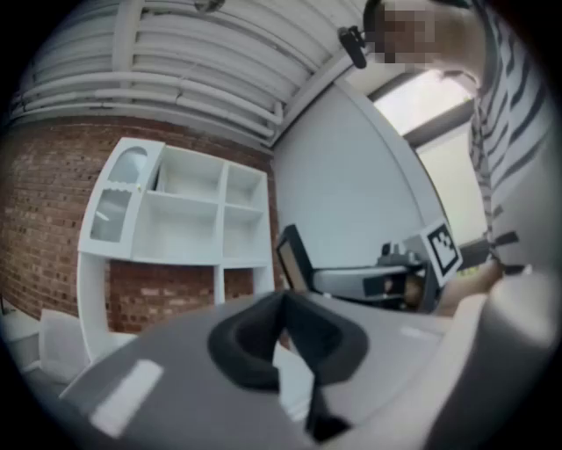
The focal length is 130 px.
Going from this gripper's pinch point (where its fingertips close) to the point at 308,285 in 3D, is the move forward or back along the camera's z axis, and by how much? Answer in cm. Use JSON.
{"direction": "forward", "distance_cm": 4.1}

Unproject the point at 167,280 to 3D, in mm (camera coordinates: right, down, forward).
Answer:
(-706, 344, 625)

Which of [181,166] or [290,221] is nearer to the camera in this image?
[181,166]

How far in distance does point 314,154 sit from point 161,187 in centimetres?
112.6

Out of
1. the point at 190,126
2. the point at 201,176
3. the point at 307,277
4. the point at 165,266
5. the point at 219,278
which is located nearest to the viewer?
the point at 307,277

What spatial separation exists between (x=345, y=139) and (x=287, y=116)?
31.45 inches

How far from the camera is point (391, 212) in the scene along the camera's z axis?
571 mm

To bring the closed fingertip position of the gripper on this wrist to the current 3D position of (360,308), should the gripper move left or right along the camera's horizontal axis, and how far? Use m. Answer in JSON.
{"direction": "right", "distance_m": 0.039}

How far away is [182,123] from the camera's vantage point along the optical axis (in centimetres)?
92.5

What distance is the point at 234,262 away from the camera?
638 mm

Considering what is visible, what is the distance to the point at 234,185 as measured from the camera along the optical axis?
1003mm

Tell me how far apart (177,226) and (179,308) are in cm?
52.0

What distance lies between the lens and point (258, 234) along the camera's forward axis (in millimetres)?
880

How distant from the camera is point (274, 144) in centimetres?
162.1

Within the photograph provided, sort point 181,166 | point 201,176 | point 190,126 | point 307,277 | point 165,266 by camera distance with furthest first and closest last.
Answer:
1. point 190,126
2. point 201,176
3. point 181,166
4. point 165,266
5. point 307,277

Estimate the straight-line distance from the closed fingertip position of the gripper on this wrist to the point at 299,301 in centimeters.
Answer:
1.9

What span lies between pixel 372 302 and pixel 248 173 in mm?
972

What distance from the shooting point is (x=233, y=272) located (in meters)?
0.896

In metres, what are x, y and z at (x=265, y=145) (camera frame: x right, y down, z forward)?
(-0.218, -1.027, 1.558)

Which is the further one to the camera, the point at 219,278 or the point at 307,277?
the point at 219,278

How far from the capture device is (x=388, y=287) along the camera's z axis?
0.109 m

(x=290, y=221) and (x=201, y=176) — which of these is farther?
(x=290, y=221)

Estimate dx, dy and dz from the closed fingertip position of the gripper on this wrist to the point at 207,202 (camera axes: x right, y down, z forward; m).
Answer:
(-0.409, -0.172, 0.540)

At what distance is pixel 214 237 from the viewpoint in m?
0.678

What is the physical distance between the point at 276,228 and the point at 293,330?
46.53 inches

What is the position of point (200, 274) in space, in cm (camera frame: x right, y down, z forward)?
(-53.8, 32.9, 76.2)

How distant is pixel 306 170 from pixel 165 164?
1.071m
